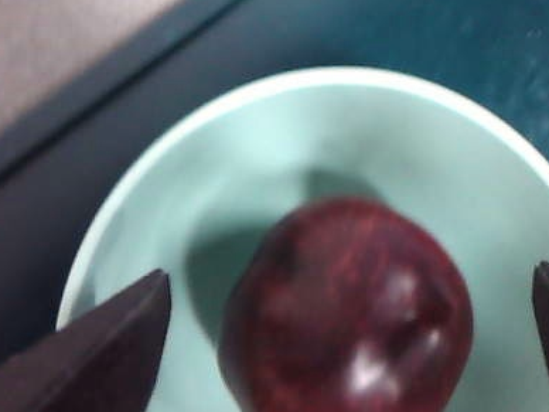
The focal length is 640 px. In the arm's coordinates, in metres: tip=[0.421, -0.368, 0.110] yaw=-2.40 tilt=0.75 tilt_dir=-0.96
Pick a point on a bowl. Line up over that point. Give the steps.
Bowl: pixel (289, 139)
Spot straight below the gripper: (350, 294)
Gap right in the image ≈ -0.014 m
Gap up in the image ≈ 0.044 m
Image right, in the arm's axes = (cos(yaw), sin(yaw)) = (cos(-2.40), sin(-2.40)) = (-0.737, -0.675)
Image up, in the arm's axes = (-sin(yaw), cos(yaw)) = (0.675, -0.737)
Move = gap right × image right + gap up × image up = -0.014 × (-0.737, -0.675) + 0.044 × (0.675, -0.737) = (0.040, -0.023) m
Target = tip + move = (0.421, -0.368) + (0.040, -0.023) = (0.461, -0.391) m
Distance to move = √(0.040² + (-0.023)²) = 0.046 m
Lined up to begin with (within 0.02 m)? 0.046 ≥ 0.02, so no
